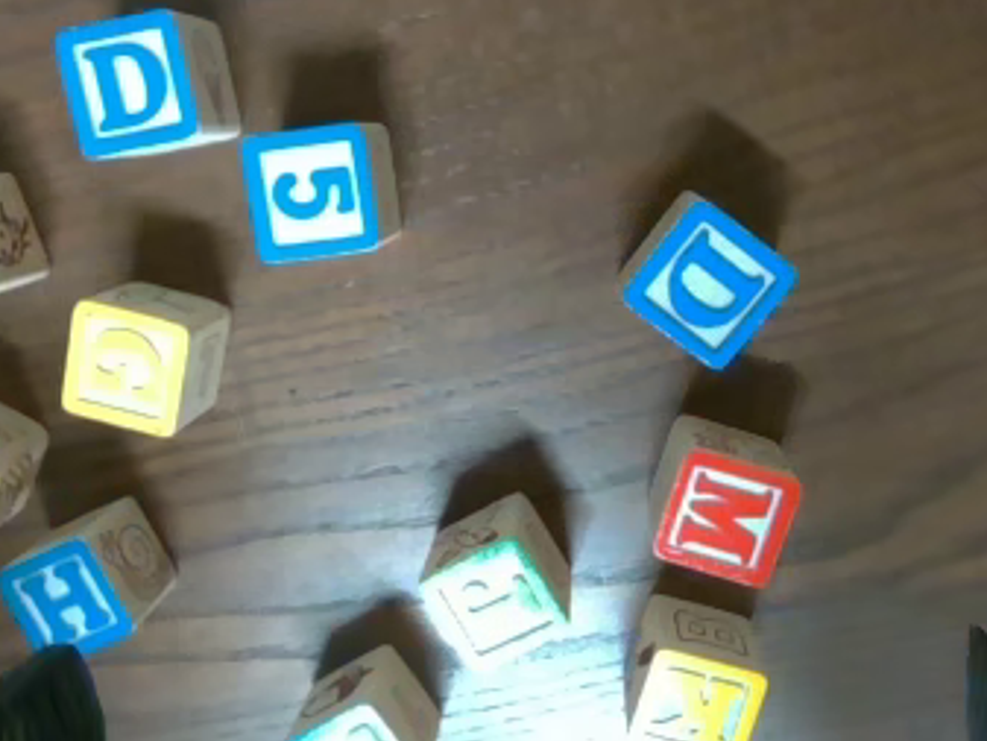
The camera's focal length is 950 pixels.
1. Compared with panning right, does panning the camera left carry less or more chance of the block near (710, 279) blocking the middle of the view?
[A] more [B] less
[B]
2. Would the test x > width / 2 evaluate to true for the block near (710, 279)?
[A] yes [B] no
[A]
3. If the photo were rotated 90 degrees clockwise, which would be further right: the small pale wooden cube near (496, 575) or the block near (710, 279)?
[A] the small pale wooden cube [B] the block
[B]
